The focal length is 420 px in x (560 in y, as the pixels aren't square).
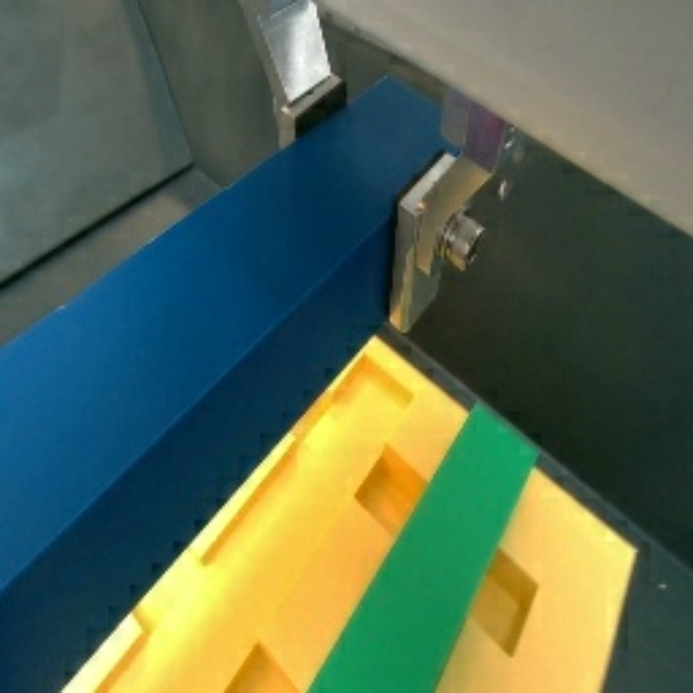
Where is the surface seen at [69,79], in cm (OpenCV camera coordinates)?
(-26.1, -19.4, 40.5)

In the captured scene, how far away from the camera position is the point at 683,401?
0.251m

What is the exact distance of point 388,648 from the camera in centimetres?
16.8

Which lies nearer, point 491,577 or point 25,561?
point 25,561

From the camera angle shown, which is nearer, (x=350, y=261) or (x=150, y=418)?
(x=150, y=418)

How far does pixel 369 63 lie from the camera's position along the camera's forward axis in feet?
1.055

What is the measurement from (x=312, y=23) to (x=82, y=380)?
0.097m

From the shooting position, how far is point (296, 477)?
24.1 centimetres

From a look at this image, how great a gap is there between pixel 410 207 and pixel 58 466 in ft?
0.291

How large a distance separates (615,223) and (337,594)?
224 millimetres

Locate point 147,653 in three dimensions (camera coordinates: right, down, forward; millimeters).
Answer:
(-88, 106, 192)

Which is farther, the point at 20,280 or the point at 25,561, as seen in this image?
the point at 20,280

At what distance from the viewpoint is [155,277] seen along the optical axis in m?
0.100

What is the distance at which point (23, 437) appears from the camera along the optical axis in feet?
0.259

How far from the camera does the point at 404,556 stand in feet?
0.613

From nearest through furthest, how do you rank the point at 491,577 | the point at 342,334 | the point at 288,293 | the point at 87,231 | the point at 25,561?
1. the point at 25,561
2. the point at 288,293
3. the point at 342,334
4. the point at 491,577
5. the point at 87,231

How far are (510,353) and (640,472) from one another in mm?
100

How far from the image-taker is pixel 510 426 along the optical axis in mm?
322

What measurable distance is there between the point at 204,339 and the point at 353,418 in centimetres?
18.3

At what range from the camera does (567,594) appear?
8.26 inches

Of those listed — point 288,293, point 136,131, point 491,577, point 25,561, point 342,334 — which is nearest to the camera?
point 25,561

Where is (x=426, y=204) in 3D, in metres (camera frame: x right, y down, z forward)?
(0.023, -0.028, 0.109)

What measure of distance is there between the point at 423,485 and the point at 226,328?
0.176 metres
